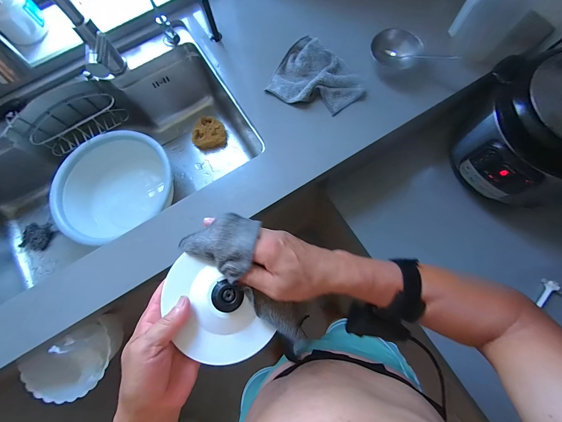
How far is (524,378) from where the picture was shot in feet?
0.749

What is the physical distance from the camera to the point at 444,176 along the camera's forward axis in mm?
774

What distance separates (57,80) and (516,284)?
127.2 cm

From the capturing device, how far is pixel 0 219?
742mm

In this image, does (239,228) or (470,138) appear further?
(470,138)

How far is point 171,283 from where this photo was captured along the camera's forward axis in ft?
0.975

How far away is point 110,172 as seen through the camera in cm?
76.9

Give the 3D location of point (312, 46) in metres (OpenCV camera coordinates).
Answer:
(0.070, -0.373, 0.575)

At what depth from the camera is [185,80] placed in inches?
29.36

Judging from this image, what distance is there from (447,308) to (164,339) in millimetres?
307

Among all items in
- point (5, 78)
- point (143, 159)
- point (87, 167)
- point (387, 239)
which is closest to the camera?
point (5, 78)

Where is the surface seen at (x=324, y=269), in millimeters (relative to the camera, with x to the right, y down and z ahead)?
(50, 67, 292)

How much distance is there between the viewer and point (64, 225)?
649mm

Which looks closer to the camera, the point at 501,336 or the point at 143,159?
the point at 501,336

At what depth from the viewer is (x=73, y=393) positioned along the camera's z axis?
0.543 metres

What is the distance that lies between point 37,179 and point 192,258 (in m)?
0.762

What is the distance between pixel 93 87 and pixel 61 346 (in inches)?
25.25

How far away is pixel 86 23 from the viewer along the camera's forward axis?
542 mm

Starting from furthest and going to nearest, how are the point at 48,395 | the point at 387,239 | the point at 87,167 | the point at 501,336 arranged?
1. the point at 387,239
2. the point at 87,167
3. the point at 48,395
4. the point at 501,336

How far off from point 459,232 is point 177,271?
802 millimetres

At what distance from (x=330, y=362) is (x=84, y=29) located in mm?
802

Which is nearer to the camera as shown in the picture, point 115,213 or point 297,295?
point 297,295

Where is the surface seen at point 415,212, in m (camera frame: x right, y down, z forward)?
(0.443, 0.006, 0.837)
